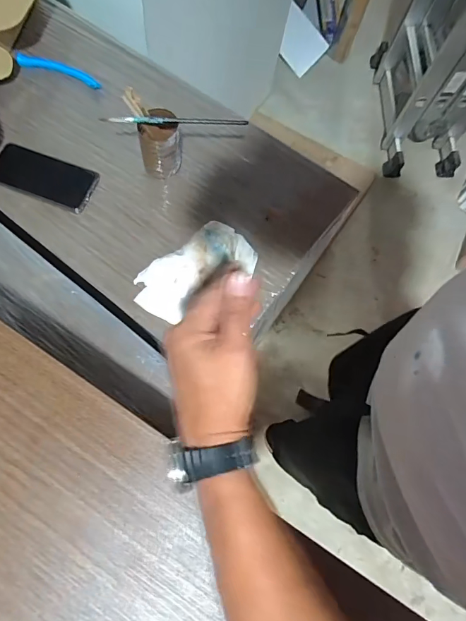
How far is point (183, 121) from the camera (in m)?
0.569
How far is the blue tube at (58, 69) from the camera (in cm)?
72.4
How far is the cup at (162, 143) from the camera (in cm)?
61.6
